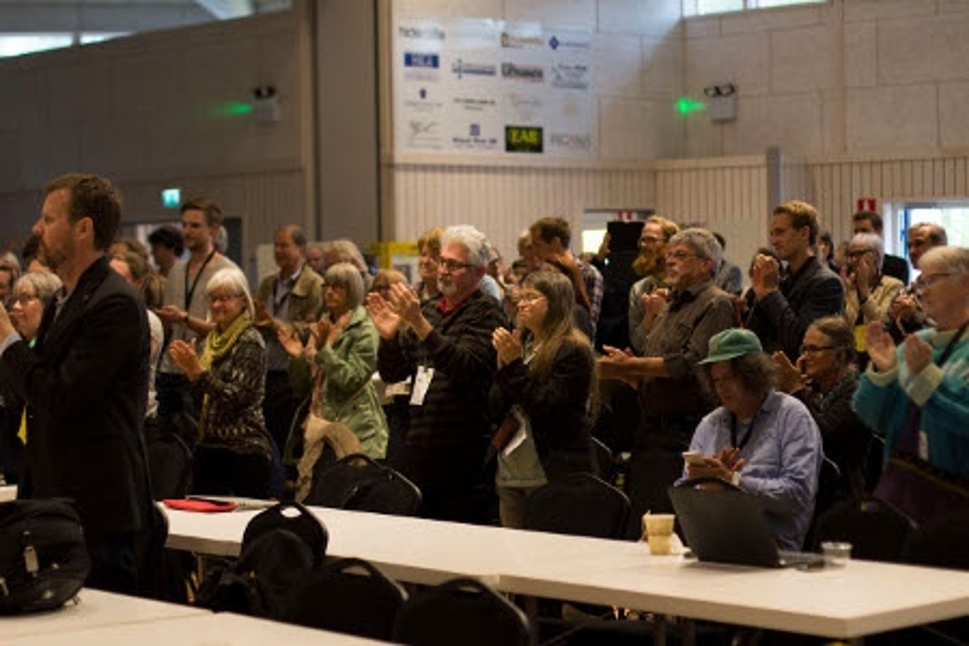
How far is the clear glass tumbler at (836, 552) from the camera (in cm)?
732.5
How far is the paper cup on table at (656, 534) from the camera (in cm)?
774.4
